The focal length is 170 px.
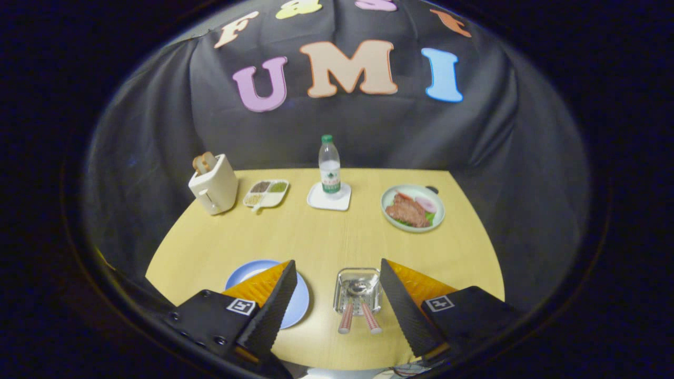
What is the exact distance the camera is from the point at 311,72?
50.0cm

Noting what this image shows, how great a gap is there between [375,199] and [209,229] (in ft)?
1.945

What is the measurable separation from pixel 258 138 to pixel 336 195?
1.778 feet

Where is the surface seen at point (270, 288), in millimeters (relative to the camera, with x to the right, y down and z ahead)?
(-47, 69, 92)

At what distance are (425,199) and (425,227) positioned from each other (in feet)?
0.441

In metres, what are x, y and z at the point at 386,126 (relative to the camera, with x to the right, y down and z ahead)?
(0.185, -0.327, 0.630)

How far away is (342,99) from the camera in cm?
57.6

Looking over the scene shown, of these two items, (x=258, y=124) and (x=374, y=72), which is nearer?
(x=374, y=72)

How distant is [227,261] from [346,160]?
658mm

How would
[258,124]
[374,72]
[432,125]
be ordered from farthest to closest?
[258,124] > [432,125] > [374,72]

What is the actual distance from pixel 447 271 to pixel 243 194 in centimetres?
74.7

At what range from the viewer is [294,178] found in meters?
0.690

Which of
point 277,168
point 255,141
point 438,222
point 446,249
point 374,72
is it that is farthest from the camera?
point 277,168

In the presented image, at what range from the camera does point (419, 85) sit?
0.477 m

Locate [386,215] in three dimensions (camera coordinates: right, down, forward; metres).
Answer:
(0.122, 0.059, 0.450)

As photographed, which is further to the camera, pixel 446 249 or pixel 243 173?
pixel 243 173

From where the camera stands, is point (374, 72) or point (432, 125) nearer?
point (374, 72)

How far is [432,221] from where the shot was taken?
428 millimetres

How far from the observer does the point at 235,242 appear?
0.429 metres

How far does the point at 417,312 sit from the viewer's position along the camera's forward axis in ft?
0.203

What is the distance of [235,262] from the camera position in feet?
1.221

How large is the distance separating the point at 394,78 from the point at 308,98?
35.3 cm

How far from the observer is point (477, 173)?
2.226 feet
